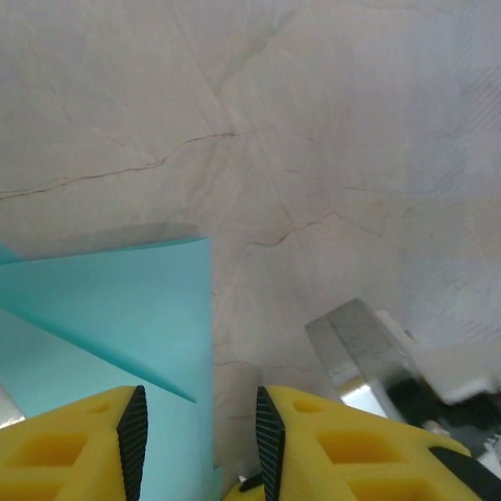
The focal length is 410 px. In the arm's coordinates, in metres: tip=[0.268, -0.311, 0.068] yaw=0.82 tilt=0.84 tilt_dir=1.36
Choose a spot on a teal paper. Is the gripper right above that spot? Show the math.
Teal paper: at (68, 329)
Where the gripper would land: (93, 358)
Error right in the picture ≈ -0.007 m
Error up in the picture ≈ 0.011 m
Picture right, in the arm's axes = (cos(yaw), sin(yaw)) = (cos(0.82), sin(0.82)) = (0.682, 0.731)
Picture up, in the arm's axes = (-sin(yaw), cos(yaw)) = (-0.731, 0.682)
Move = error right × picture right + error up × picture up = -0.007 × (0.682, 0.731) + 0.011 × (-0.731, 0.682) = (-0.013, 0.002) m
Target = tip + move = (0.268, -0.311) + (-0.013, 0.002) = (0.255, -0.309) m
Length of the move = √((-0.013)² + 0.002²) = 0.013 m
Lined up (within 0.02 m)? 0.013 < 0.02, so yes
